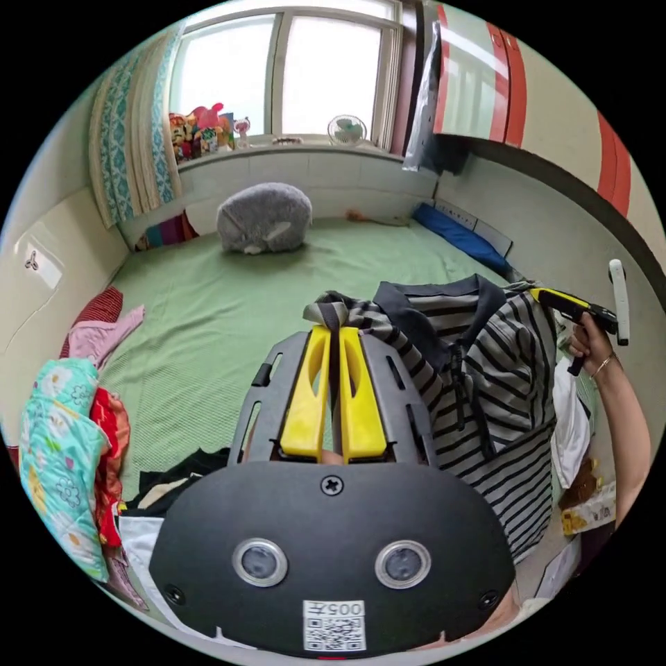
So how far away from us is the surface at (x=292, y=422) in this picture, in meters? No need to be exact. Close to 0.07 m.
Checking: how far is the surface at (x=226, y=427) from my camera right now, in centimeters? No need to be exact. Around 30 cm.
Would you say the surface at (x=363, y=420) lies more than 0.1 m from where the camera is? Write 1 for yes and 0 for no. 0
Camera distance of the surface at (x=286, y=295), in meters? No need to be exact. Its depth is about 0.56 m.
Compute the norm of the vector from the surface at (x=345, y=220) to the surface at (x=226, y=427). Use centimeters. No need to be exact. Around 115 cm, point to point.
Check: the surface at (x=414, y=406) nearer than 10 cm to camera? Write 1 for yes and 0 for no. 1
